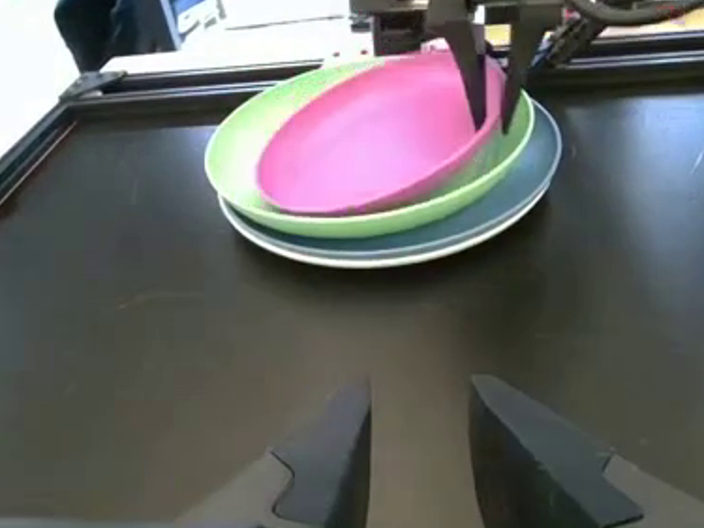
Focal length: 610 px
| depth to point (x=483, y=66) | 386 mm |
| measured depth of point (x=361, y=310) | 383 mm |
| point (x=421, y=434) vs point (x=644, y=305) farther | point (x=644, y=305) |
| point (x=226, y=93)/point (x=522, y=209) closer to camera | point (x=522, y=209) |
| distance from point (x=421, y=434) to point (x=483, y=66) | 230 mm |
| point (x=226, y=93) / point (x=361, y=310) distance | 345 mm |
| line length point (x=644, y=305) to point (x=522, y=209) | 99 mm |
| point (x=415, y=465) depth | 294 mm |
